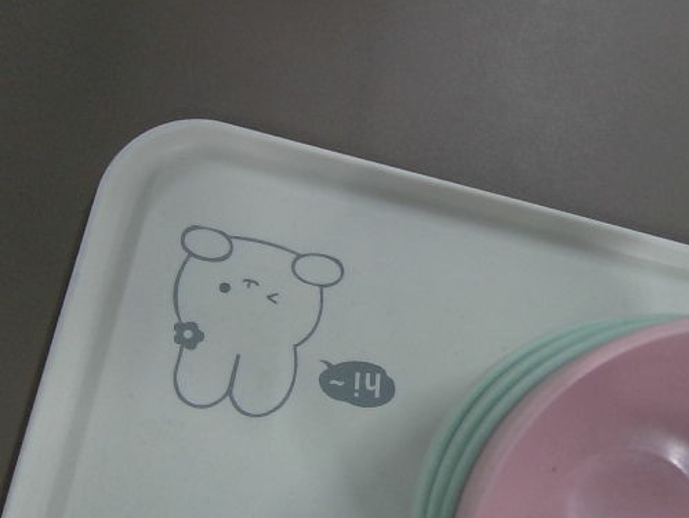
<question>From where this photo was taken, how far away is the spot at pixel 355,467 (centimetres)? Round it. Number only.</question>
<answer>23</answer>
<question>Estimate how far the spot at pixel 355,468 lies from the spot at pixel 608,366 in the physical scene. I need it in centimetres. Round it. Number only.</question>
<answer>10</answer>
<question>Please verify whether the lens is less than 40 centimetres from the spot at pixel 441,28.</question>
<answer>Yes.</answer>
